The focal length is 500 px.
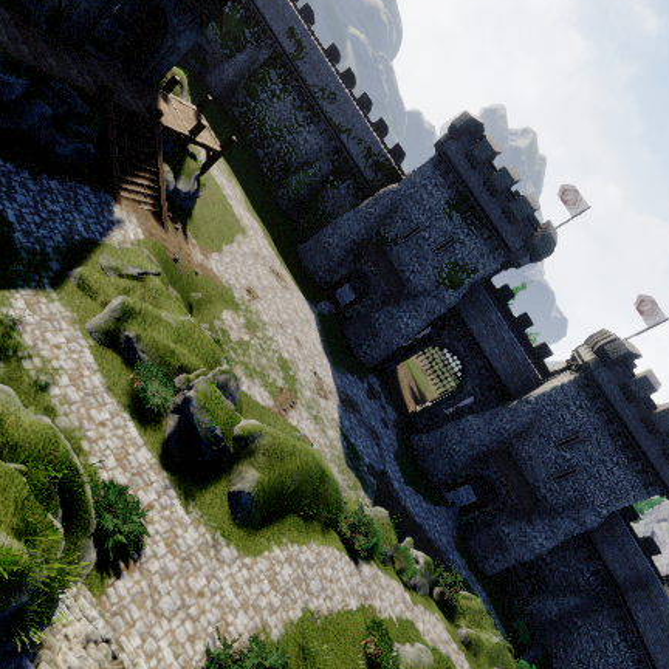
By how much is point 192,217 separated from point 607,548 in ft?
127

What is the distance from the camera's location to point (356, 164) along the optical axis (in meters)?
45.0

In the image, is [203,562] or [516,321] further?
[516,321]

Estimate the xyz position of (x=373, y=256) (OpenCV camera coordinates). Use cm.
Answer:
(311, -636, 4161)

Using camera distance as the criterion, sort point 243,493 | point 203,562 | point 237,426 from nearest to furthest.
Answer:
point 203,562 → point 243,493 → point 237,426

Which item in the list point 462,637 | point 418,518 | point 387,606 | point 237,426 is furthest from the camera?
point 418,518

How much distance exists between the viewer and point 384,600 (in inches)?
828

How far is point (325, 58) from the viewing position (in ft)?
150

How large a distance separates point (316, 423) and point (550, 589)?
26.4 meters

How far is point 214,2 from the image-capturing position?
75.6 feet

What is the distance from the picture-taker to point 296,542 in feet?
56.9

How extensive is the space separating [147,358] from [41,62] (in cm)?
1218

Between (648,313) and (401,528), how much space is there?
92.3 feet

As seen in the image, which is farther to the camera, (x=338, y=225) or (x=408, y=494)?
(x=338, y=225)

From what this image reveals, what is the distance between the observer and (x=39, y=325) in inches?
562

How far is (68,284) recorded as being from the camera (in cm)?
1633

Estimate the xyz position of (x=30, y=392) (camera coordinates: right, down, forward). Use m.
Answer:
(-8.24, 1.57, 12.72)

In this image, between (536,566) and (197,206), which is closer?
(197,206)

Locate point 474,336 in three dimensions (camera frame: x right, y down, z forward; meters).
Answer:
(11.57, 0.28, 42.56)

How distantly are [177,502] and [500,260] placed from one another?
31.8 meters

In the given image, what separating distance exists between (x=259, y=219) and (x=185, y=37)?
16.8 metres

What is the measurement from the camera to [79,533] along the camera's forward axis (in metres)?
10.4

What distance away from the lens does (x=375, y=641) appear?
16951 millimetres
